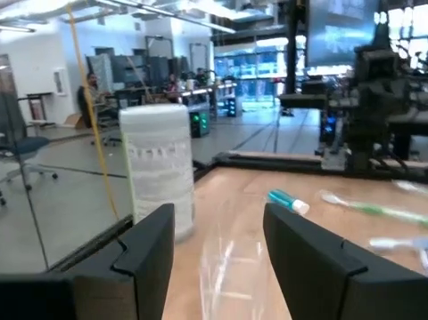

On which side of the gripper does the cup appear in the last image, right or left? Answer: right
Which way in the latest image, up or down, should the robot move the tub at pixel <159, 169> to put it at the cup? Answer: down
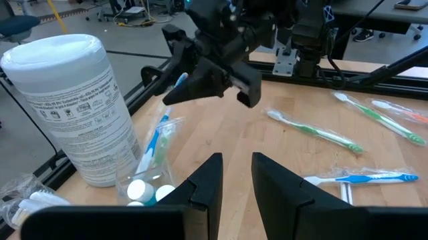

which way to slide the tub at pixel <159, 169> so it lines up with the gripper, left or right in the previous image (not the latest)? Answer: right
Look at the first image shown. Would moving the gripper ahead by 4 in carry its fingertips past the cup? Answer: no
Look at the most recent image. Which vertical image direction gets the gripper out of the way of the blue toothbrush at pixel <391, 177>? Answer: up
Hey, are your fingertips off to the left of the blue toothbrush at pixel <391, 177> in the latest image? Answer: yes
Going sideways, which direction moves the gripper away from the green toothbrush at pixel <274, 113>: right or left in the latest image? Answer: left
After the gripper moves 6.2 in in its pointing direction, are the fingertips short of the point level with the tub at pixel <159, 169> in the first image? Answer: yes
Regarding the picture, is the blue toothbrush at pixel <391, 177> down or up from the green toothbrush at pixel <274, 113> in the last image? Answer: down
